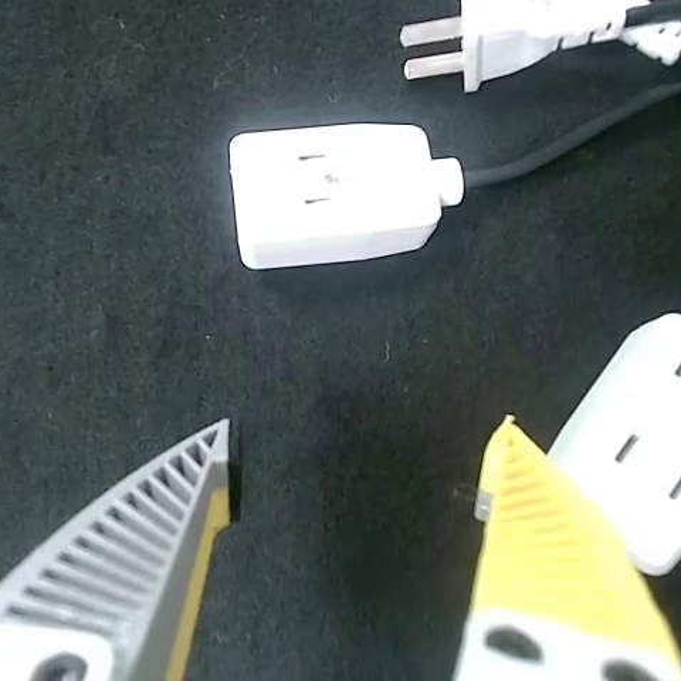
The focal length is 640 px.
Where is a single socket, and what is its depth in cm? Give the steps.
Pixel: (328, 195)
Opposite edges: (233, 203), (462, 182)
Size in pixels = sqrt((462 - 233)**2 + (203 - 182)**2) = 230 px
True size ~ 5.6 cm
Distance = focal length * true size / size in pixels = 640 * 5.6 / 230 = 15.6 cm
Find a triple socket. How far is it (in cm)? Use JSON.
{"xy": [661, 441], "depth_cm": 13.0}
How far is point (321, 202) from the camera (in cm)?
15.3
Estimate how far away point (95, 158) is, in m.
0.190
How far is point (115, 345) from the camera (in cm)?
17.4
